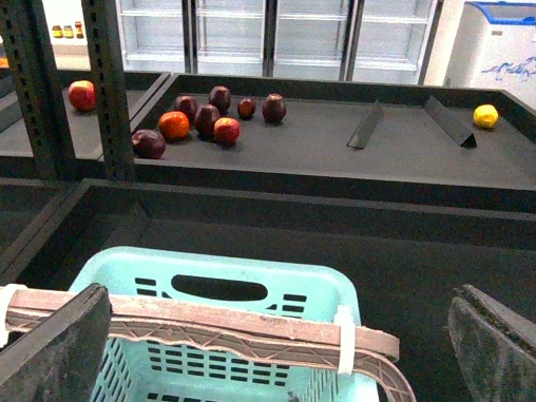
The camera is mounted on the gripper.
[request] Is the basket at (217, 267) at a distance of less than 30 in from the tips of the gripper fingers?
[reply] yes
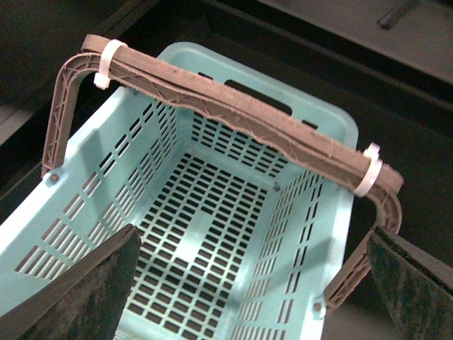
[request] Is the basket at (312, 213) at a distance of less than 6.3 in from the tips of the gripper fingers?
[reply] no
